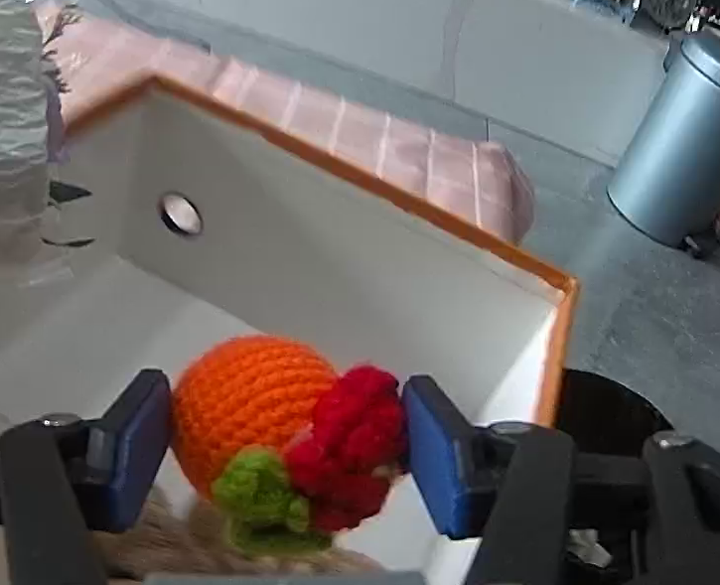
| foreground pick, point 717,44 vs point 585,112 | point 717,44 |
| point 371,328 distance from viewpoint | 0.4 m |
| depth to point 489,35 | 1.5 m |
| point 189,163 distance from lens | 0.3 m |
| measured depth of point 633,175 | 1.5 m |
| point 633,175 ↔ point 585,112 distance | 0.2 m |
